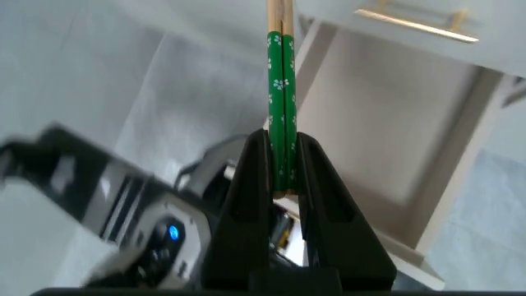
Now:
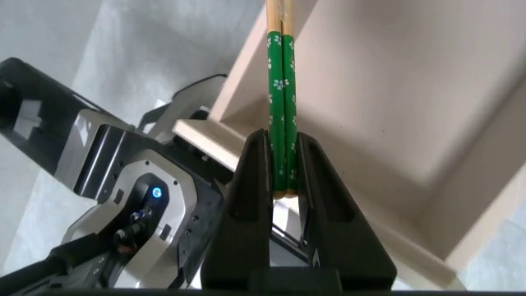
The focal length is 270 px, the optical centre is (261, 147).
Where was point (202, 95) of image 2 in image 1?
[229, 151]
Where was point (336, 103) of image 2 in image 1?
[333, 148]
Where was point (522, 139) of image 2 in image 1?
[453, 162]
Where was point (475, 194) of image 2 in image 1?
[432, 201]
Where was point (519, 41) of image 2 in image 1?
[449, 99]
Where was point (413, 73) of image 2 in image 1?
[384, 124]
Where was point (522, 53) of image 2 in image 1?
[453, 107]
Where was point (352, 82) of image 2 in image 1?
[343, 133]
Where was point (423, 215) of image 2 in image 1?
[406, 225]
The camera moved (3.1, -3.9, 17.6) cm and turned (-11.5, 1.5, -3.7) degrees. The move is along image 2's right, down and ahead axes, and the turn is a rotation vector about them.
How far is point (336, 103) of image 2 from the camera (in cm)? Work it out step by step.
Match in image 1: (333, 148)
Lens distortion: small
With the camera's turn undone = (333, 148) rotated by (11.5, -1.5, 3.7) degrees = (328, 98)
Disparity in x = 328 - 336 = -8 px, too small to triangulate
Estimated depth ~ 46.2 cm
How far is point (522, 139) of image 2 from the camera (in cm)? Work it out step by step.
Match in image 1: (453, 162)
Lens distortion: small
With the camera's turn undone = (453, 162) rotated by (11.5, -1.5, 3.7) degrees = (444, 120)
Disparity in x = 444 - 522 = -78 px
Pixels from centre = 444 - 261 = 183 px
Depth = (focal length * move right - pixels from centre * move ahead) / disparity = (270 * 3.1 - 183 * 17.6) / (-78) = (837 - 3220.8) / (-78) = -2383.8 / (-78) = 30.6 cm
